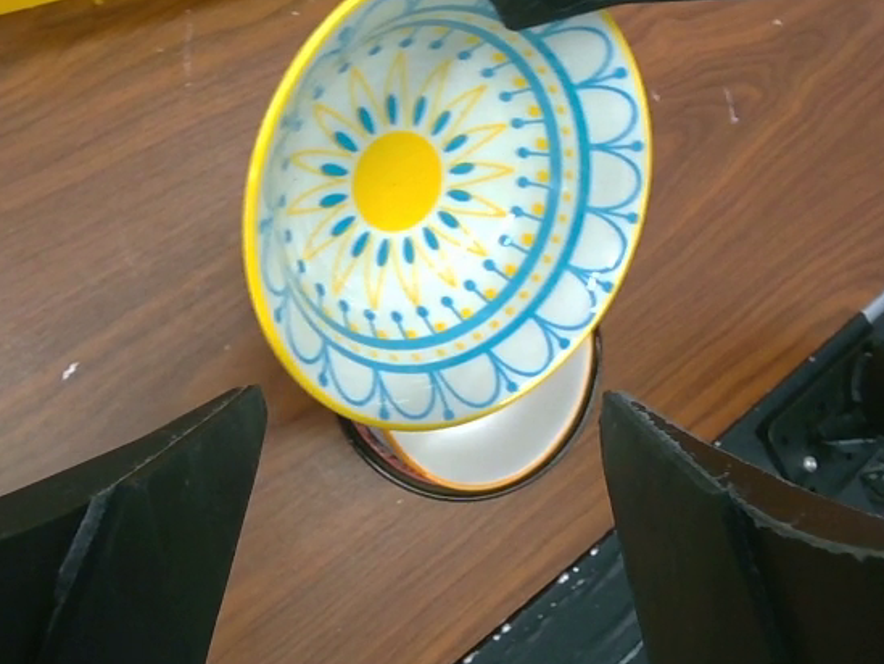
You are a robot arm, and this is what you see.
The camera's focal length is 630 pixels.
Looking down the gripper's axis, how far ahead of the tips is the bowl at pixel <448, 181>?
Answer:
Something like 84 millimeters.
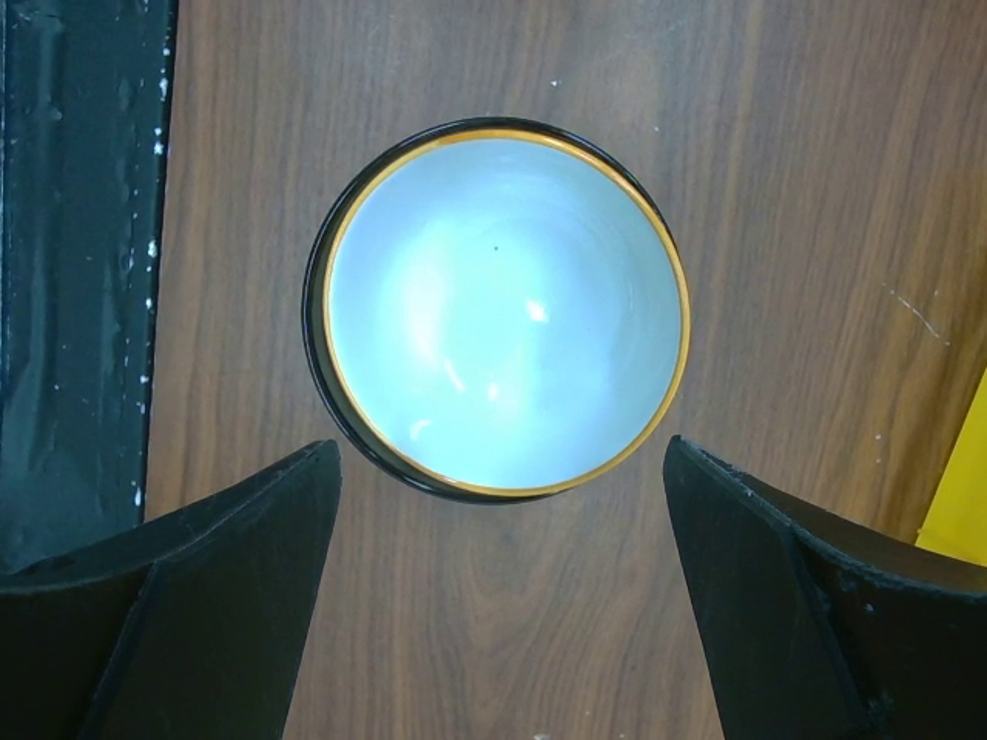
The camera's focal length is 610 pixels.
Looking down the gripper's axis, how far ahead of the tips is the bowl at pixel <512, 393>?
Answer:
Something like 42 millimeters.
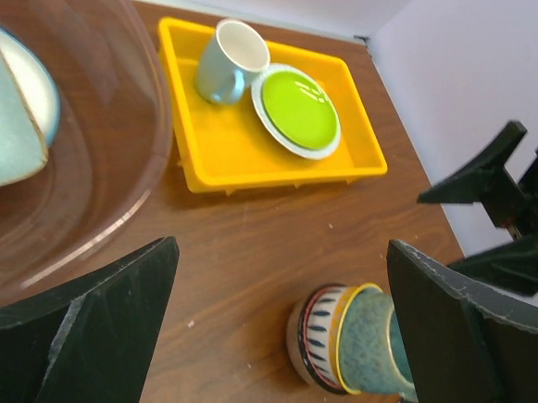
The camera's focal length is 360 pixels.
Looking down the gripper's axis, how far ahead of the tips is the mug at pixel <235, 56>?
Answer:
Something like 389 millimeters.
